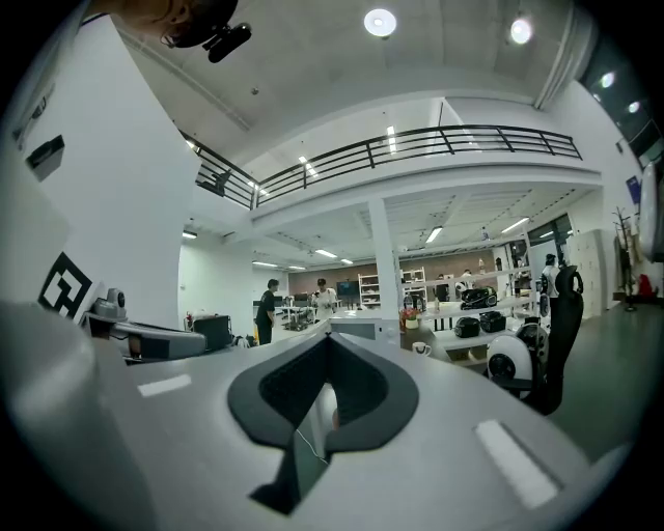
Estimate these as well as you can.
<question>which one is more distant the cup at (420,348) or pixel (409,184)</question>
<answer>pixel (409,184)</answer>
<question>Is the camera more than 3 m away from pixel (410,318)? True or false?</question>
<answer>False</answer>
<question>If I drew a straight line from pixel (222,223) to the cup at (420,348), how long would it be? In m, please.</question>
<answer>3.10</answer>
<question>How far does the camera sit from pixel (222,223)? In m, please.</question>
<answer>2.38</answer>
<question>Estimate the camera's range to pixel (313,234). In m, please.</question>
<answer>3.90</answer>
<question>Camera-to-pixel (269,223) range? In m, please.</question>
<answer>2.64</answer>
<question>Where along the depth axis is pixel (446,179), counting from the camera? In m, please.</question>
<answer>1.59</answer>
